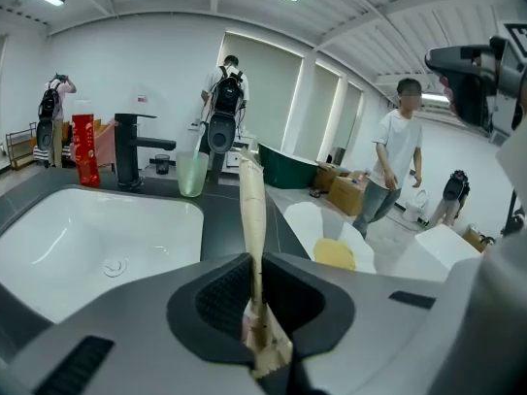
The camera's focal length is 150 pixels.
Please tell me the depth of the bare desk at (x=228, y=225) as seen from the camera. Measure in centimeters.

Around 28.5 cm.

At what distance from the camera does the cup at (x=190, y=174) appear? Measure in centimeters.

Roughly 31.1 cm.

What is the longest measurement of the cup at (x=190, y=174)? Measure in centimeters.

10.5 cm.

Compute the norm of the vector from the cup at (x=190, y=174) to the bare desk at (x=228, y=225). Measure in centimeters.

It comes to 14.1 cm.

